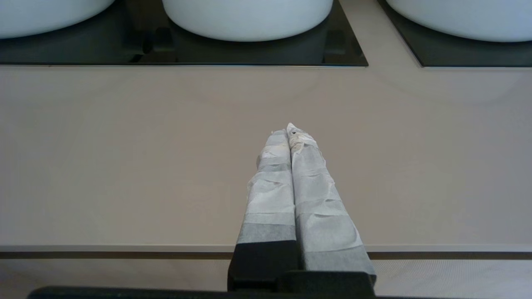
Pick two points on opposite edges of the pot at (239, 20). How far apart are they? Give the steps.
True size ≈ 25.6 cm
Endpoints: (173, 20), (322, 20)
Apparent size = 322 − 173 = 149 px
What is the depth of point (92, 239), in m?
0.235
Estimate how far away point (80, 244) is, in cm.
23.2
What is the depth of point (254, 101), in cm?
34.9
